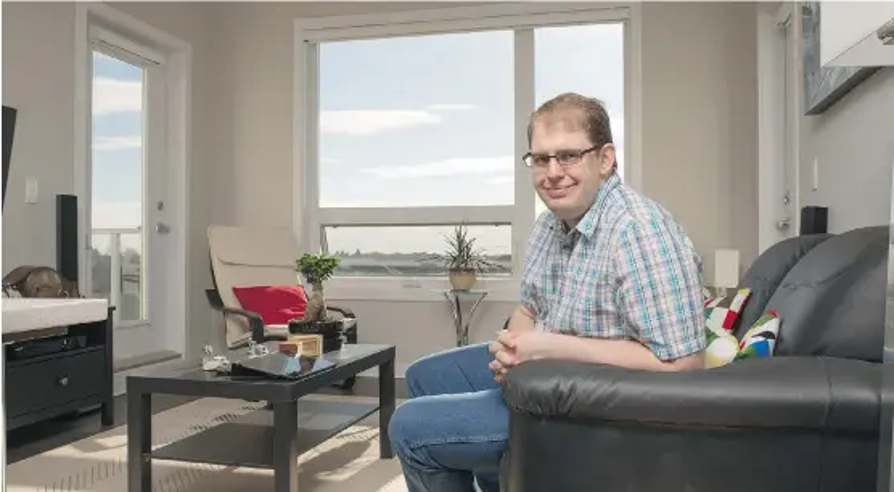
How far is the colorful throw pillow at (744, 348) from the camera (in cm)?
165.0
